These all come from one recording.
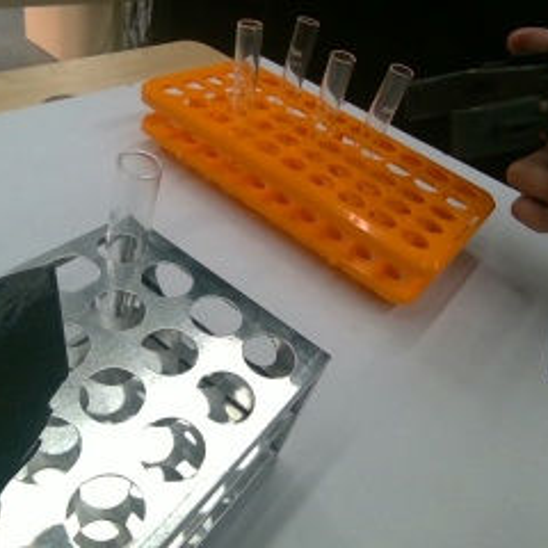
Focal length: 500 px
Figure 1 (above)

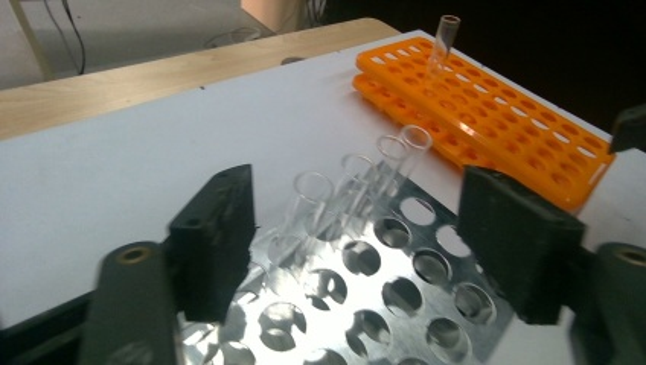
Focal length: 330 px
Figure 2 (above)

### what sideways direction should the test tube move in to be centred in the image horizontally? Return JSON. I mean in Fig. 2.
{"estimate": "left"}

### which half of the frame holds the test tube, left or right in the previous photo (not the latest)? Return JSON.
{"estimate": "left"}

